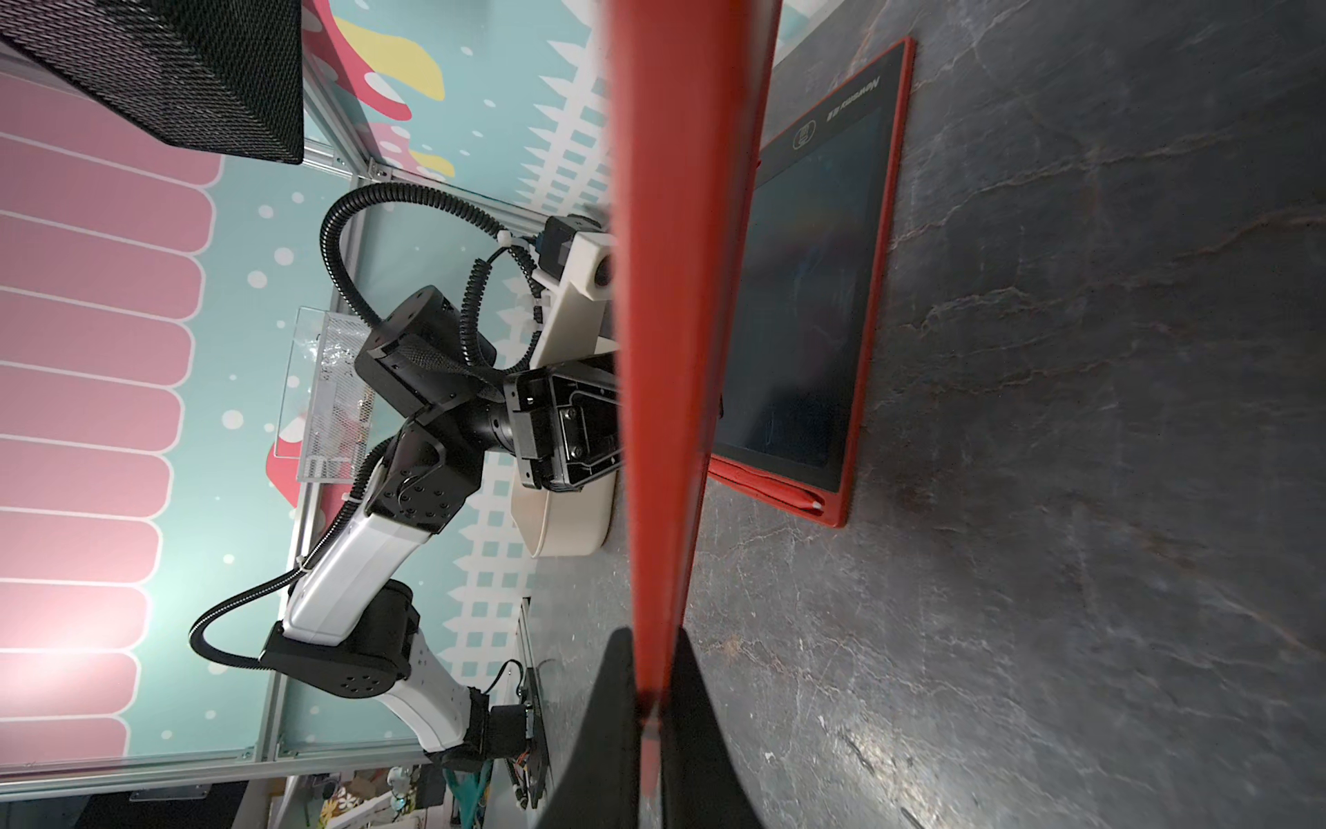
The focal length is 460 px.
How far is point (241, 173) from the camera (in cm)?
78.5
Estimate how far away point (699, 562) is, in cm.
33.5
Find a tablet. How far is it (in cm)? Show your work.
Position in the image: (826, 177)
Endpoints: (776, 505), (839, 87)
Apparent size = sqrt((839 - 776)^2 + (505 - 87)^2) = 423 px
Real size: about 22.4 cm
Depth = focal length * real size / apparent size = 460 * 22.4 / 423 = 24.4 cm
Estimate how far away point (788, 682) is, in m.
0.235
